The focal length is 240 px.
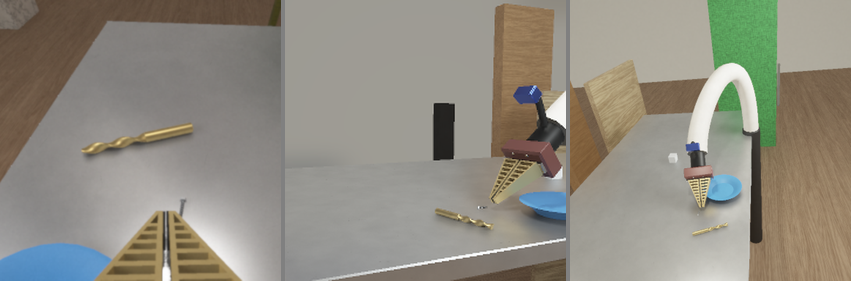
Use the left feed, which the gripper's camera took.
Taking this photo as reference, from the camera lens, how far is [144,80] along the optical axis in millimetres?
314

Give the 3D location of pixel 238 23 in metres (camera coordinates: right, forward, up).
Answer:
(0.846, 2.028, 1.007)

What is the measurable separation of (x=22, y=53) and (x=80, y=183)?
212.2 cm

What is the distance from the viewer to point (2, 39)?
221.5cm

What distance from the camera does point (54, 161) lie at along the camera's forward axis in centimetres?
24.5

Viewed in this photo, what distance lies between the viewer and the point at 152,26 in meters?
0.411

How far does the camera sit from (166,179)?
0.217m

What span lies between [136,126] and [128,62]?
12.5cm

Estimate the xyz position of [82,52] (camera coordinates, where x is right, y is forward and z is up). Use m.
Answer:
(-0.444, 1.950, 0.681)

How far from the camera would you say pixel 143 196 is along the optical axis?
0.686ft

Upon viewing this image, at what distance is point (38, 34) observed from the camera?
2215 millimetres

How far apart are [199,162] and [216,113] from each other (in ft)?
0.229

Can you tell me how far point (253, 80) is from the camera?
29.2 cm

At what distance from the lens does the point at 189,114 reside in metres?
0.266

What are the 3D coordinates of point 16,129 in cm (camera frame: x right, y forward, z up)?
(-69.4, 146.3, 6.4)
